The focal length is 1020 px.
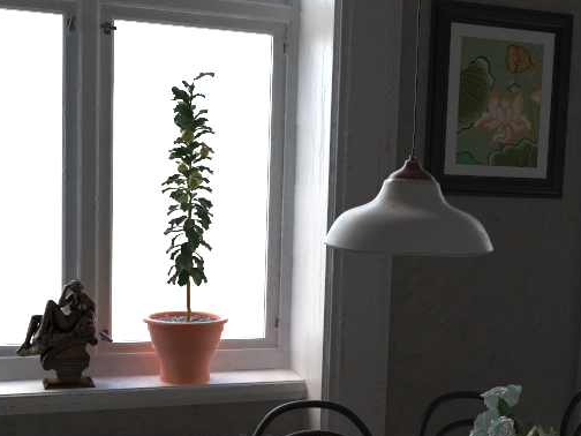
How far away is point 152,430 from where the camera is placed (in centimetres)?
332

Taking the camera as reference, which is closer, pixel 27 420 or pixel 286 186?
pixel 27 420

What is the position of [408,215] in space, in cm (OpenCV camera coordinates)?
(25, -1, 214)

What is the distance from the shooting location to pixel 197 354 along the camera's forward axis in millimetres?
3291

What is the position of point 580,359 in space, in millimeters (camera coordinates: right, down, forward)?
(1019, 496, 3493)

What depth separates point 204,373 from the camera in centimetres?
334

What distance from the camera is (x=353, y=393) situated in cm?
324

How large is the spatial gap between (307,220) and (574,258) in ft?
3.09

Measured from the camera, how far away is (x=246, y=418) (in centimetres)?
340

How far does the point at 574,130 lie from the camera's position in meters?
3.43

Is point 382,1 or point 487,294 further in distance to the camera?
point 487,294

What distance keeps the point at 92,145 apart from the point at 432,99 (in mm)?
1082

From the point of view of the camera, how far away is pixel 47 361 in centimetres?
320

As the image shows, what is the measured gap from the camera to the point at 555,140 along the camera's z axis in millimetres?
3396

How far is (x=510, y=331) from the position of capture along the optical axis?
135 inches

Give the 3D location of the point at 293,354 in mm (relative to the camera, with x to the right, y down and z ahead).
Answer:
(10, 471, 3533)

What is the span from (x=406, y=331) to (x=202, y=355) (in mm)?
658

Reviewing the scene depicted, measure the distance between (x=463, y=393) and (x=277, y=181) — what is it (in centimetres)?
97

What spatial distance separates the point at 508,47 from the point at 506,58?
0.03 m

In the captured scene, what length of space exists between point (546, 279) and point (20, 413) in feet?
5.73

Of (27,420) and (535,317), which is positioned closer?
(27,420)
